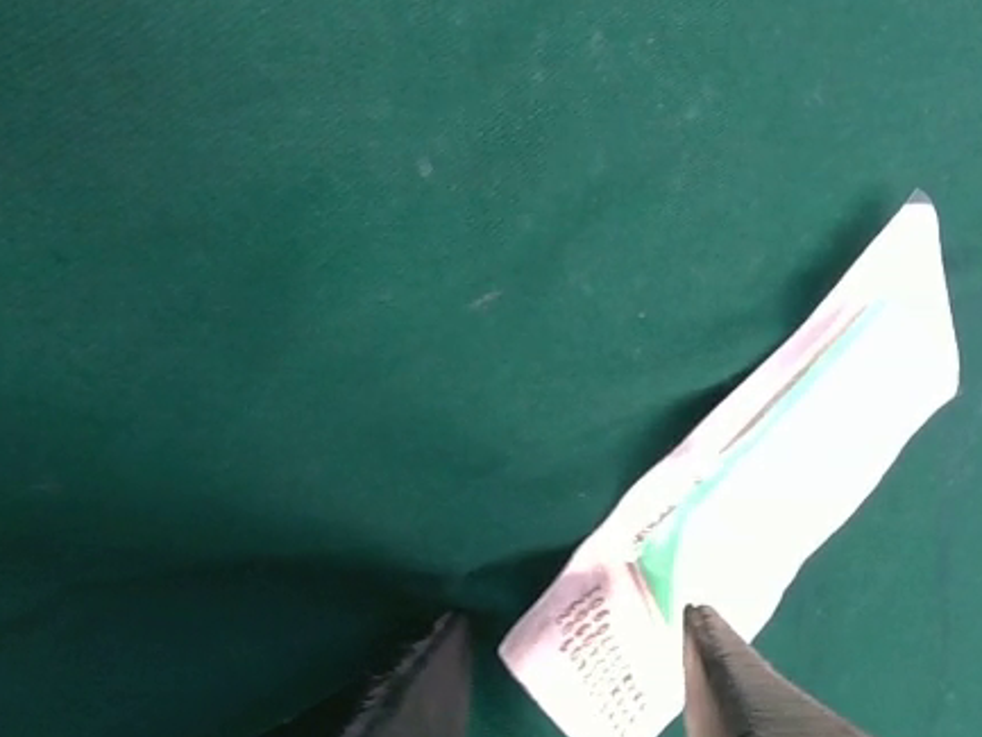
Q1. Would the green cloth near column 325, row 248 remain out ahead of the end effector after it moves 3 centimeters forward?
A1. no

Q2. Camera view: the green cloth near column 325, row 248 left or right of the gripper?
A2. left

